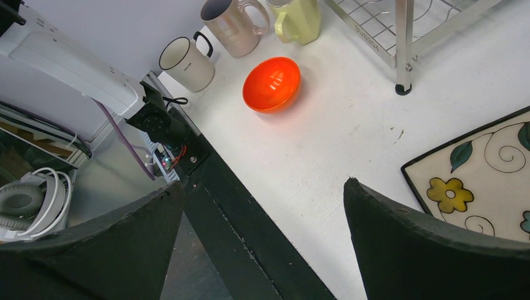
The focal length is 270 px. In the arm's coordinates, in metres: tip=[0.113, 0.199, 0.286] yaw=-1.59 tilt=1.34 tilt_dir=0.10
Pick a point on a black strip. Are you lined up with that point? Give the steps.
Black strip: pixel (250, 219)
Where the gripper would land if it went straight down: (354, 239)
Offset right in the image ≈ -0.167 m
Offset up in the image ≈ 0.044 m
Image right, in the arm's axes = (cos(yaw), sin(yaw)) = (cos(-1.59), sin(-1.59)) = (-0.019, -1.000)
Image up, in the arm's axes = (-sin(yaw), cos(yaw)) = (1.000, -0.019)
Move = offset right × image right + offset up × image up = -0.167 × (-0.019, -1.000) + 0.044 × (1.000, -0.019) = (0.047, 0.166) m
New position = tip + move = (0.113, 0.199) + (0.047, 0.166) = (0.160, 0.365) m
Length of the move = √(0.047² + 0.166²) = 0.173 m
Lined up (within 0.02 m)? 0.173 ≥ 0.02, so no
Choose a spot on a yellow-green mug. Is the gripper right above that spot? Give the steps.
Yellow-green mug: pixel (296, 21)
Where the gripper would land if it went straight down: (354, 239)
Offset right in the image ≈ -0.038 m
Offset up in the image ≈ 0.371 m
Image right, in the arm's axes = (cos(yaw), sin(yaw)) = (cos(-1.59), sin(-1.59)) = (-0.019, -1.000)
Image up, in the arm's axes = (-sin(yaw), cos(yaw)) = (1.000, -0.019)
Move = offset right × image right + offset up × image up = -0.038 × (-0.019, -1.000) + 0.371 × (1.000, -0.019) = (0.372, 0.031) m
New position = tip + move = (0.113, 0.199) + (0.372, 0.031) = (0.485, 0.230) m
Length of the move = √(0.372² + 0.031²) = 0.373 m
Lined up (within 0.02 m)? 0.373 ≥ 0.02, so no
